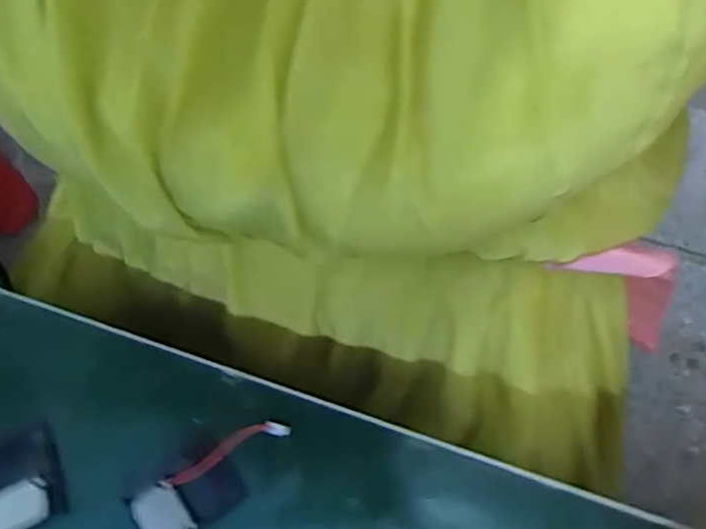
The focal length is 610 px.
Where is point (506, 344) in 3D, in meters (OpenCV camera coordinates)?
(0.078, 0.039, 0.309)

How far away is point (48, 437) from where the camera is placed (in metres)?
0.217

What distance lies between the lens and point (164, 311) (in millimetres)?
339

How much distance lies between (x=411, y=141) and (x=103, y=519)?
0.153m

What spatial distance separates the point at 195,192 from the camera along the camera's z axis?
0.597 feet

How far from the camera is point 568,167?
16.6 cm

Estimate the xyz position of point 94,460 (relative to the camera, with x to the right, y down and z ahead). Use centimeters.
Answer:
(-8.3, 6.2, 21.3)

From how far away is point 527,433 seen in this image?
320 millimetres

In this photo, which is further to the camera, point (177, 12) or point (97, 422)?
point (97, 422)

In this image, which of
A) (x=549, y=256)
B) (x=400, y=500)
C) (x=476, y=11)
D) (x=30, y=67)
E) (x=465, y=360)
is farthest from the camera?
(x=465, y=360)

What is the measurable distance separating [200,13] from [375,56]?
4.5 centimetres

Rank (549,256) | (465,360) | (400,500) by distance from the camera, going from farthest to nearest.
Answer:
(465,360) → (549,256) → (400,500)

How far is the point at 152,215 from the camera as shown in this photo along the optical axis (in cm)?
19.5

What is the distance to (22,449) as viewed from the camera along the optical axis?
216 millimetres

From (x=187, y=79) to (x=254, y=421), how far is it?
0.115 metres

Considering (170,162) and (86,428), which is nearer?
(170,162)

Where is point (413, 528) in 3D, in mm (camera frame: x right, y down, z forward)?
(20, 82, 204)

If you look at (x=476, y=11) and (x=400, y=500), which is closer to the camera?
(x=476, y=11)

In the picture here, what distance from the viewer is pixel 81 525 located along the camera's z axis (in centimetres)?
20.5

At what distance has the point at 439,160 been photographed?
15.5 centimetres

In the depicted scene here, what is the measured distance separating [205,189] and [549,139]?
3.88 inches

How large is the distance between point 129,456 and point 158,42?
0.441 feet

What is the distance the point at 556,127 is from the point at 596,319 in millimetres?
225
